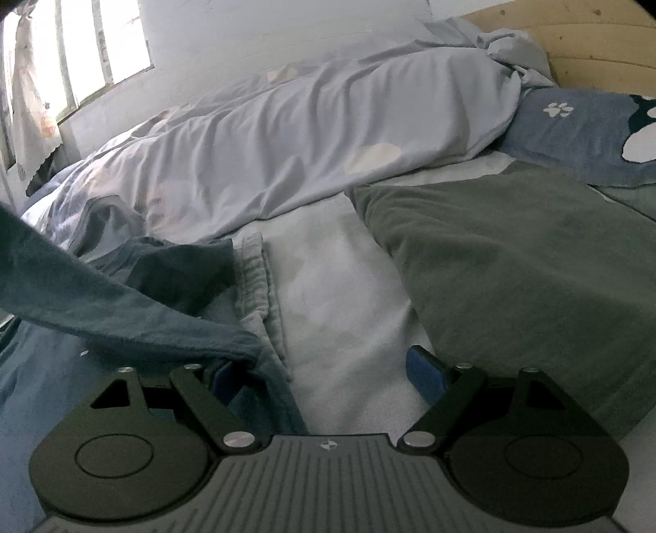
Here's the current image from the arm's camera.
[request] please estimate depth for the point at <357, 190>
[A] 753 mm
[B] 193 mm
[C] 478 mm
[D] 304 mm
[reply] D
[request] Need depth of the point at <472, 51> from the camera.
[A] 475 mm
[B] 1836 mm
[C] 934 mm
[reply] A
[request] please estimate depth for the point at <103, 426>
[A] 12 mm
[B] 19 mm
[C] 50 mm
[D] 31 mm
[reply] C
[request] How far into the scene is the point at <365, 326>, counting from the camera?
[A] 273 mm
[B] 184 mm
[reply] B
